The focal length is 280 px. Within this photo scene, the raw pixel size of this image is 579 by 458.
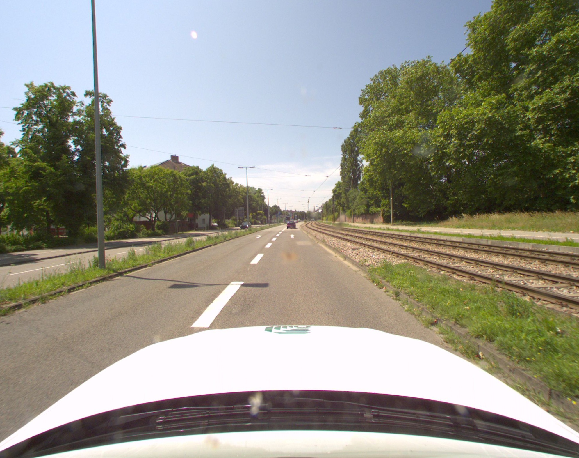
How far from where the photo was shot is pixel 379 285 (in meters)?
6.43

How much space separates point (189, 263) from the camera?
35.3ft

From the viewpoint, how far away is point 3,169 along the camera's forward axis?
17517mm

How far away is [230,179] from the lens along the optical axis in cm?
6714

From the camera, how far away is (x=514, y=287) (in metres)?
5.30

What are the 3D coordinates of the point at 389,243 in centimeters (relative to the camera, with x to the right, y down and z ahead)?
(522, 73, 1491)

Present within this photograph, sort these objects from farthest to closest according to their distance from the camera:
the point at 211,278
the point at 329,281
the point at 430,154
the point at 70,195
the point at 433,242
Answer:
the point at 430,154, the point at 70,195, the point at 433,242, the point at 211,278, the point at 329,281

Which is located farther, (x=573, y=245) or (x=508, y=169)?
(x=508, y=169)

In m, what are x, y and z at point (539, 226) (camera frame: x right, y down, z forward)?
(14.30, -0.18, 16.50)

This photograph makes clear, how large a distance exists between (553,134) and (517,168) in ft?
31.1

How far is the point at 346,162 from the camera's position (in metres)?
70.8

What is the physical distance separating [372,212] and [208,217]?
144ft

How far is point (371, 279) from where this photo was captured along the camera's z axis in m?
7.02

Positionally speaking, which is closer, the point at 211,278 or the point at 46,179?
the point at 211,278

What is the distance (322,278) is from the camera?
288 inches

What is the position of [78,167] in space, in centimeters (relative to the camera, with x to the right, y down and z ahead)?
(-1715, -492, 2235)

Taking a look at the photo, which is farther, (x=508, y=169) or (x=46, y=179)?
(x=508, y=169)

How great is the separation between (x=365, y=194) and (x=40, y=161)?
45.4 metres

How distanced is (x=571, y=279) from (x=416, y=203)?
33.0m

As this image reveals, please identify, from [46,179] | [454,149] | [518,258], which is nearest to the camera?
[518,258]

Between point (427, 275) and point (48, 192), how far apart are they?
25748 millimetres

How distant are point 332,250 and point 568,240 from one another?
918cm

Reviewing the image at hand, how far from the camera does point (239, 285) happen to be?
683cm
